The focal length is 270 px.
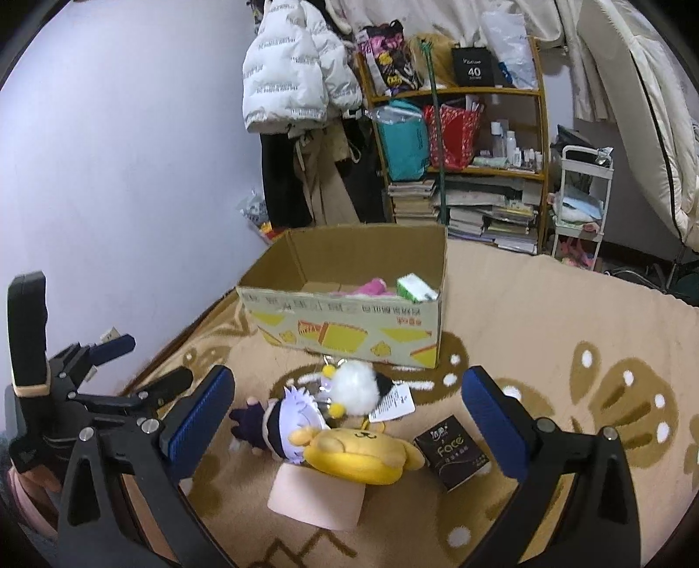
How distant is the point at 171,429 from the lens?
6.1cm

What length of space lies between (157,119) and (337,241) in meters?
1.08

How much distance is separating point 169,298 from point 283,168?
767mm

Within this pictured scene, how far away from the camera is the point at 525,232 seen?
937mm

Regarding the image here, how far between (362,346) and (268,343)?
0.17 metres

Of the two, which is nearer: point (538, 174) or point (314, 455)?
point (314, 455)

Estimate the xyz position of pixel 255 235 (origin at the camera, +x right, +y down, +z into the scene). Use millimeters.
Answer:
(-478, -282, 1315)

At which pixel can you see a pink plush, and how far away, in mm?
(371,286), 369 mm

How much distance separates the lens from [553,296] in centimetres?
33.2

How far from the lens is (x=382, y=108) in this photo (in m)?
0.87

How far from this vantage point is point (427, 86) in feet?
2.61

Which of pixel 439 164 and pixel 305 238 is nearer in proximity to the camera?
pixel 305 238

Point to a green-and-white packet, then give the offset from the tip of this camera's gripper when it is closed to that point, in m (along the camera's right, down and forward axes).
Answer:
(415,286), offset (0.075, -0.041, 0.167)

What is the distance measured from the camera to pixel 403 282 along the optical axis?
0.31 m

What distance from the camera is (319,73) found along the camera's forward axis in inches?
27.44

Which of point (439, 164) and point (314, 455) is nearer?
point (314, 455)

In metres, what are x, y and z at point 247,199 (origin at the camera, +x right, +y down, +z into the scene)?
(-0.485, -0.440, 1.192)

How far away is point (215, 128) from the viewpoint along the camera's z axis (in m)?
0.98

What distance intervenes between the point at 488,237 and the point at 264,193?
0.99 metres

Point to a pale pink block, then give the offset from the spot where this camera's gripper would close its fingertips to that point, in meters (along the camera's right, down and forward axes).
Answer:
(317, 498), offset (-0.027, 0.137, 0.045)
